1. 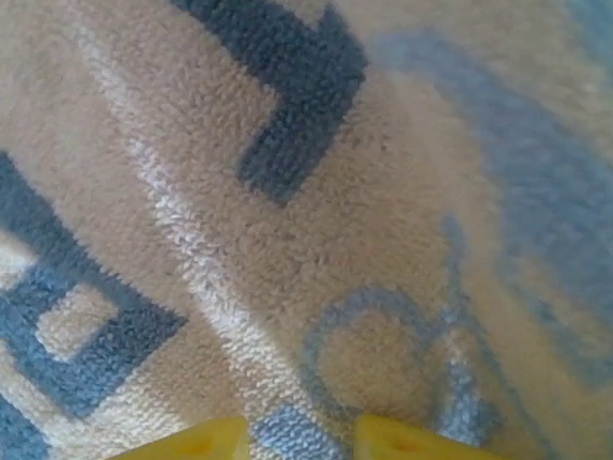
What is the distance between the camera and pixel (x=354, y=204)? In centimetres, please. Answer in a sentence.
The camera is 8.6 cm from pixel (x=354, y=204).
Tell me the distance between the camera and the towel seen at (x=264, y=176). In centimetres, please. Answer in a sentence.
I'd estimate 8.7 cm.
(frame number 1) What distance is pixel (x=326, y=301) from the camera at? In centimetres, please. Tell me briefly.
About 9.0 cm.
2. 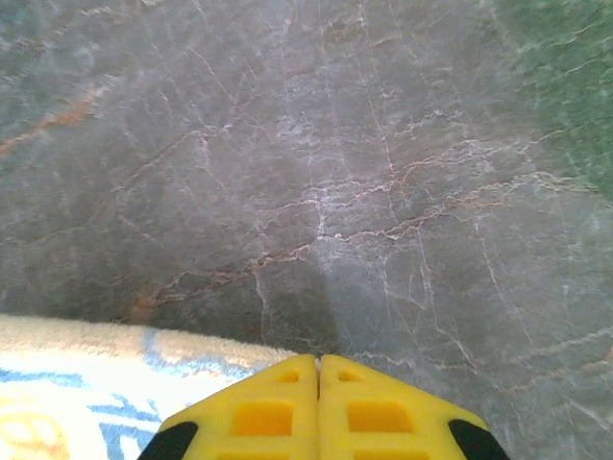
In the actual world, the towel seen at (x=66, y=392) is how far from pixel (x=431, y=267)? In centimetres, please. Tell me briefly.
Around 15.8 cm.
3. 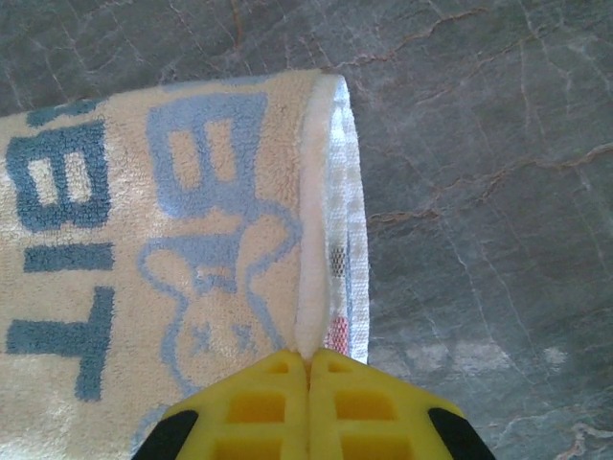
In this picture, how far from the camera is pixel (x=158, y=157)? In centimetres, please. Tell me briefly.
Roughly 11.8 cm.
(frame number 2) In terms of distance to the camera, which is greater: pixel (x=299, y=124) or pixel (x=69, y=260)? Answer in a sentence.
The farther one is pixel (x=69, y=260).
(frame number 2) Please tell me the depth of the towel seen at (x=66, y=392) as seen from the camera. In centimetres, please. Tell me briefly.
Estimated at 17.3 cm.
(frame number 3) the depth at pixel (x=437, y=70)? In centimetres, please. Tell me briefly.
12.0 cm or so.
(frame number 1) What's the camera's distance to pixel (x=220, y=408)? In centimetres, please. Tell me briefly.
Close to 9.9 cm.
